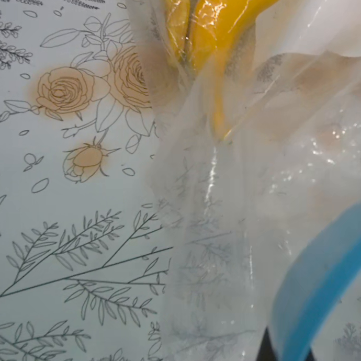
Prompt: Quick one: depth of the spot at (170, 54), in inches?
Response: 7.9 in

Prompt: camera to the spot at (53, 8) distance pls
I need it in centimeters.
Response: 22.1 cm

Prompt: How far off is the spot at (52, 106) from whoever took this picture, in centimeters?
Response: 20.8 cm

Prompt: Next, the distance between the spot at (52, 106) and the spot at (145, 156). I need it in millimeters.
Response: 53 mm

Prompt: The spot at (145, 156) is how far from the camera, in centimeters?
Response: 20.3 cm

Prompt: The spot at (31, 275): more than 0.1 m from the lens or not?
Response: yes

